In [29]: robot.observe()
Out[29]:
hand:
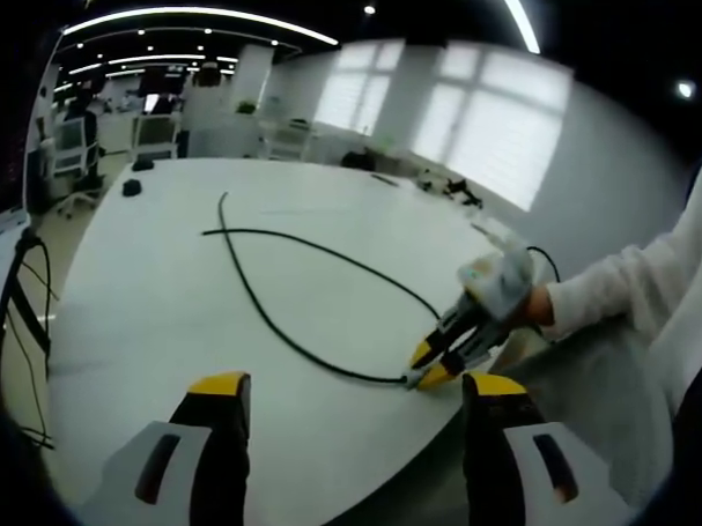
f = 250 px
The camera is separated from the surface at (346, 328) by 339 millimetres.
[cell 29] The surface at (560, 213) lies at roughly 1617 millimetres from the camera.
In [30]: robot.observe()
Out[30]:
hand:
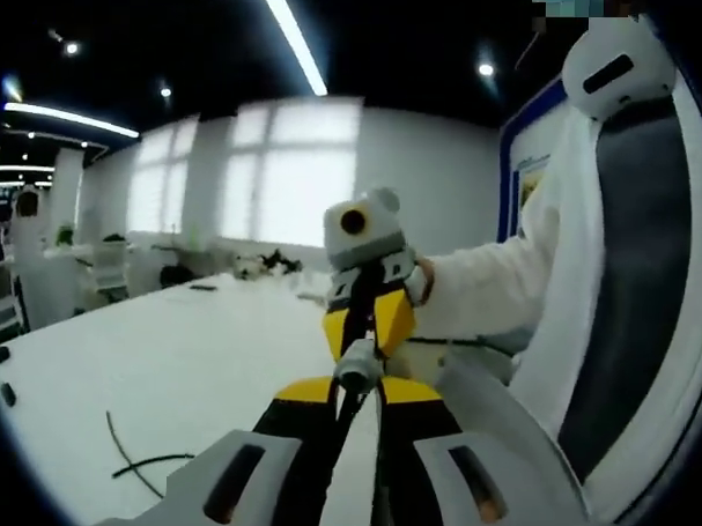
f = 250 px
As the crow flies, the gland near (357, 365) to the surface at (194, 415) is 482 millimetres.
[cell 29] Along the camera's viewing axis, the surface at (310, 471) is 163 millimetres out.
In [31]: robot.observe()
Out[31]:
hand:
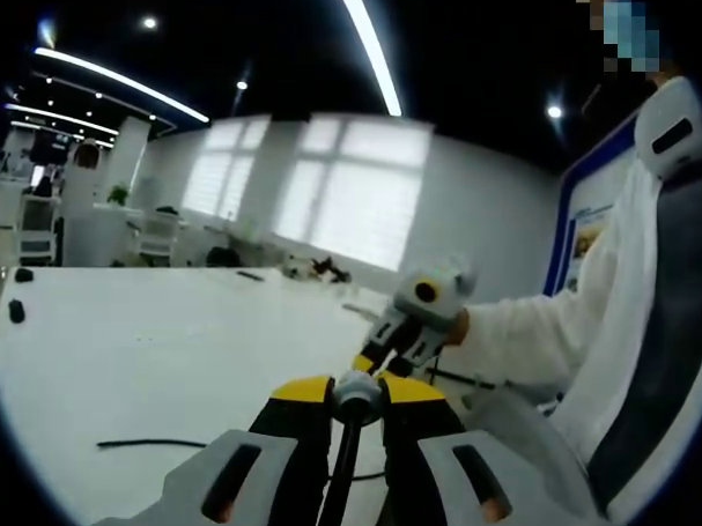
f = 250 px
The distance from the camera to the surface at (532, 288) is 2038 millimetres.
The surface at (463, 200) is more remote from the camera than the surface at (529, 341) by 2011 millimetres.
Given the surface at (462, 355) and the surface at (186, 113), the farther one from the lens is the surface at (186, 113).
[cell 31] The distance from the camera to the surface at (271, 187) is 2916 millimetres.
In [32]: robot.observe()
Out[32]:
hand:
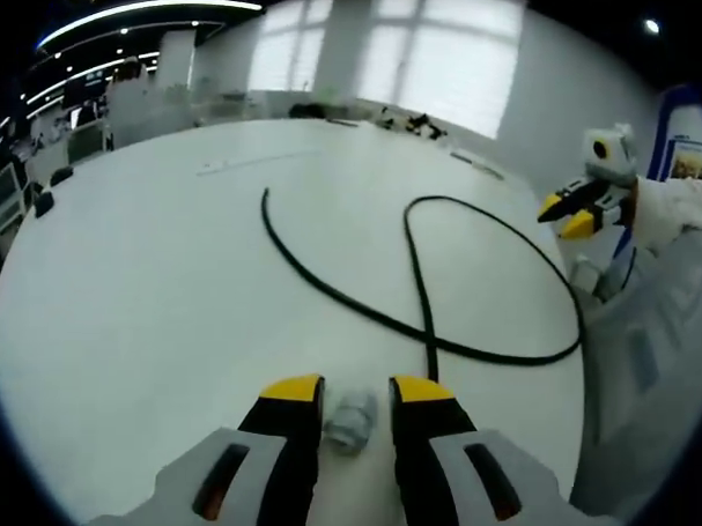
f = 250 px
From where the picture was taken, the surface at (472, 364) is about 148 millimetres away.
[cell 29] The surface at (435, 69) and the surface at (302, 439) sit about 3353 millimetres from each other.
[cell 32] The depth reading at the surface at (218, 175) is 329 millimetres.
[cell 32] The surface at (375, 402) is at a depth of 118 millimetres.
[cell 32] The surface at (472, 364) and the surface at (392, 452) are 87 millimetres apart.
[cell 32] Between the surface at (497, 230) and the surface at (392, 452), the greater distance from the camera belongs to the surface at (497, 230).
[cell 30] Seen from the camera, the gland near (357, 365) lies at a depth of 112 millimetres.
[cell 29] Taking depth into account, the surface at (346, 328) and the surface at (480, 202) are 1886 millimetres apart.
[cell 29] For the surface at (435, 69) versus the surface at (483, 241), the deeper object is the surface at (435, 69).
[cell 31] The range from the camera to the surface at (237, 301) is 916 millimetres.
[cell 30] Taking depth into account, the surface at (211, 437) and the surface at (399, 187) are 2464 millimetres apart.
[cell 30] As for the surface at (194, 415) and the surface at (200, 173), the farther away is the surface at (200, 173).
